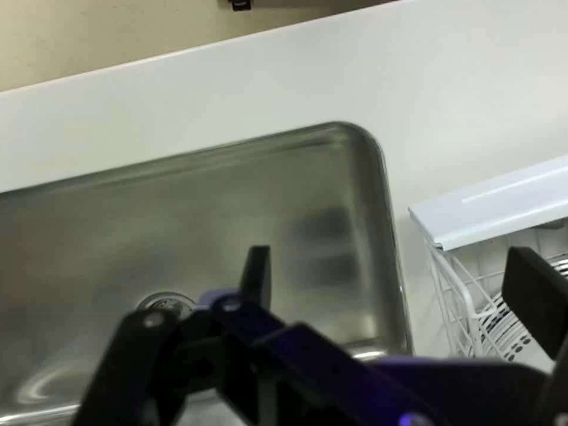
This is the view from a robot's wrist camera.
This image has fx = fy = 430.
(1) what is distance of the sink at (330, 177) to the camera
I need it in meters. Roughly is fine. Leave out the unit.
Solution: 0.61
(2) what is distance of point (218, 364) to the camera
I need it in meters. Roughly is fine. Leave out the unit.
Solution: 0.12
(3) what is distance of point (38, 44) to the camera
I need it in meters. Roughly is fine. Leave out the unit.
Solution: 1.19
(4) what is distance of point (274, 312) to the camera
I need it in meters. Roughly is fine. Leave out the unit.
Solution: 0.70
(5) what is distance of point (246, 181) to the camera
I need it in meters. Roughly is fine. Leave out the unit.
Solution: 0.63
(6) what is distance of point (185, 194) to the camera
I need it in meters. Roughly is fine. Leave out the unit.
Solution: 0.64
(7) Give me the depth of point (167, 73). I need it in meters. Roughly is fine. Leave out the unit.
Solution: 0.45
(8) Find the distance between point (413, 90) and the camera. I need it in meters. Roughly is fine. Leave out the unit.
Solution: 0.50
